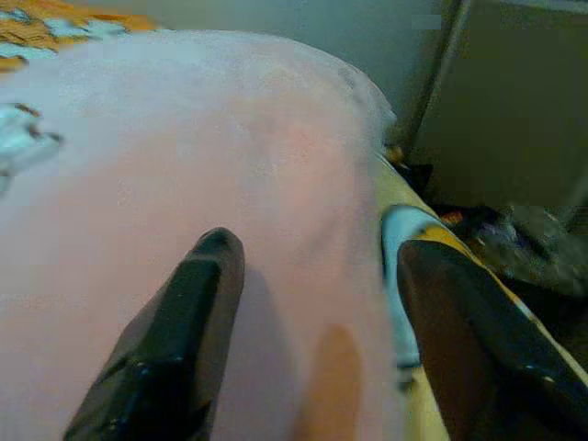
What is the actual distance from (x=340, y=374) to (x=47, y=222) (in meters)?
0.105

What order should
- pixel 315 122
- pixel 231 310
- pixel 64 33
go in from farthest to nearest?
1. pixel 64 33
2. pixel 315 122
3. pixel 231 310

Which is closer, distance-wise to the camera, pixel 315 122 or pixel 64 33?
pixel 315 122

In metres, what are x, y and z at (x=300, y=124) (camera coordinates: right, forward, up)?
(0.004, 0.195, 0.051)

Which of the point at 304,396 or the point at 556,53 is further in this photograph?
the point at 556,53

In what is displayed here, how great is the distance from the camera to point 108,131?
154 mm

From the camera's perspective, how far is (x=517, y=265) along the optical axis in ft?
2.743

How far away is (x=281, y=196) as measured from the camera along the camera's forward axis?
0.153 meters

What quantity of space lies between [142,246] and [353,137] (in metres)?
0.127

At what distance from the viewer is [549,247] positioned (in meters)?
0.849

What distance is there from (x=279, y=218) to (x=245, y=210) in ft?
0.045

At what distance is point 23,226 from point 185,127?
0.078 meters

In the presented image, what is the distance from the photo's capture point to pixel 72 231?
0.381 feet

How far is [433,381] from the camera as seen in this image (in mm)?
85

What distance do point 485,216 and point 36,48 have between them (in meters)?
1.065

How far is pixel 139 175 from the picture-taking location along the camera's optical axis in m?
0.138

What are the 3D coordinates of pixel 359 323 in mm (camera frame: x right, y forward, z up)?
(23, 127, -36)

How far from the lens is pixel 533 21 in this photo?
90.8 centimetres

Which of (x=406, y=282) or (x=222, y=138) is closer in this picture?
(x=406, y=282)

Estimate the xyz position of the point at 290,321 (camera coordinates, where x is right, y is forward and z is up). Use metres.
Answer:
(-0.001, 0.119, -0.033)

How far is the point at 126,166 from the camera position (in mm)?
140

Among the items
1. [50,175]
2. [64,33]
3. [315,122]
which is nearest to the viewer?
[50,175]

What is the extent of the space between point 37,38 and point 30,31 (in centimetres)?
6.1
